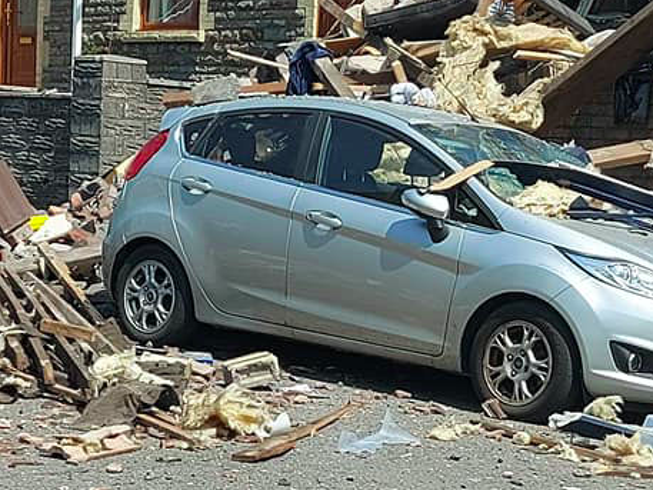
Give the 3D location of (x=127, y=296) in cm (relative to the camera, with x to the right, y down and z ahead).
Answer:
(-133, 34, 1093)

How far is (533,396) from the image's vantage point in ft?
29.1

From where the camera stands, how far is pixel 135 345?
10676 millimetres

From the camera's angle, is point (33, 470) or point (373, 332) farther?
point (373, 332)

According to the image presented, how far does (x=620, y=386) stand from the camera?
8.62 meters

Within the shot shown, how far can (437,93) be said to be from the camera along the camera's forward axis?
44.1 feet

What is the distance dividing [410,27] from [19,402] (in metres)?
7.16

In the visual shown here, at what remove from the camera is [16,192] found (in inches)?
611

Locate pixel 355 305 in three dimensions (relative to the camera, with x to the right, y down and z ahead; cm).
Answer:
(17, 35, 964)

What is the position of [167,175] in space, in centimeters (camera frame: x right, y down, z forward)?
(-104, -46, 1075)

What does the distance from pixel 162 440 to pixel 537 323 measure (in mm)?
2228

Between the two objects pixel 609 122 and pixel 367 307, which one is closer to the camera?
pixel 367 307

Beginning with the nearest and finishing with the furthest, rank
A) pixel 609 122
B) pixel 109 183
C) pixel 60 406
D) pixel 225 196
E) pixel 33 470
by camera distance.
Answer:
pixel 33 470 < pixel 60 406 < pixel 225 196 < pixel 609 122 < pixel 109 183

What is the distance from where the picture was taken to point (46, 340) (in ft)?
30.9

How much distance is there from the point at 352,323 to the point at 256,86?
6143mm

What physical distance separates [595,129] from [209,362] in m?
4.77

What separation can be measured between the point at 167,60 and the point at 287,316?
1153 cm

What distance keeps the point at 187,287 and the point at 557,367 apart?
279 cm

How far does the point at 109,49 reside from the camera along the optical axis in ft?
71.8

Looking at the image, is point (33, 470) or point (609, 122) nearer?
point (33, 470)

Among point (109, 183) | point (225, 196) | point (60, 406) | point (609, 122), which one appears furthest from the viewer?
point (109, 183)

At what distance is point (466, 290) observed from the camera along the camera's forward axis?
916 cm

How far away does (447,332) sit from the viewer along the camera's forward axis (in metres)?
9.24
